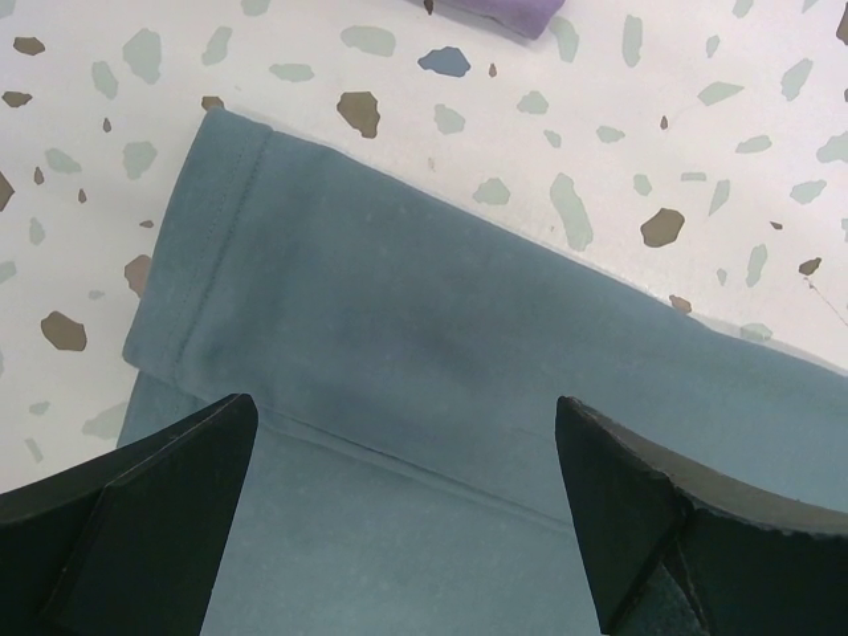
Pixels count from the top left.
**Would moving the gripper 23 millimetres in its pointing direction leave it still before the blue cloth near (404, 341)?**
yes

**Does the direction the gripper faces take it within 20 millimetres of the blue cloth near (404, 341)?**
no

